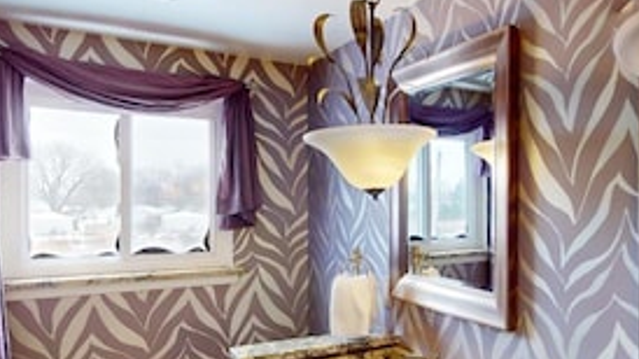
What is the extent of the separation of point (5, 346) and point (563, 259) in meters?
2.23

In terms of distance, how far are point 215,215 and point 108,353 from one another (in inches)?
31.5

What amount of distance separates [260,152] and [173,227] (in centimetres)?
58

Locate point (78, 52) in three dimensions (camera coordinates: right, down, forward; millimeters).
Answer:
(-1031, -576, 3057)

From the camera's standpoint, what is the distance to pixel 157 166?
3211 millimetres

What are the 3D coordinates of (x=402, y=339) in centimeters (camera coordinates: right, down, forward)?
(35, 65, 225)

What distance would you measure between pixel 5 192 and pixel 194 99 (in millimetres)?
890

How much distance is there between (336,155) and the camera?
1684mm

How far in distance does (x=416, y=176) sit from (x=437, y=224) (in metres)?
0.23

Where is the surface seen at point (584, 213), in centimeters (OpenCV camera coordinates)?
(70, 9, 135)

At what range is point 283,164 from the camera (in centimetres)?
331

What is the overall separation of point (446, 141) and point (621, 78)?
822 mm

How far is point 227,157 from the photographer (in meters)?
3.17

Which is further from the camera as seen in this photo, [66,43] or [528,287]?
[66,43]

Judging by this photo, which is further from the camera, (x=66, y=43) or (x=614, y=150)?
(x=66, y=43)

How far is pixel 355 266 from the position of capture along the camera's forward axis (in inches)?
98.5

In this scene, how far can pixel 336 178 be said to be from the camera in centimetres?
292

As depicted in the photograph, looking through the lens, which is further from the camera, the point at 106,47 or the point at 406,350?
the point at 106,47

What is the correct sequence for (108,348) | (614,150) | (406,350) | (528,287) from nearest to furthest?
(614,150)
(528,287)
(406,350)
(108,348)

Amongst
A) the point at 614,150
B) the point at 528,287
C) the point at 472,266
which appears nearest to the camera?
the point at 614,150

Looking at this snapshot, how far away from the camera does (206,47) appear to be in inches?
124

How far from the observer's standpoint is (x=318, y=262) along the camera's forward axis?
3190 millimetres

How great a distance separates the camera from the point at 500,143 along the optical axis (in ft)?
5.45
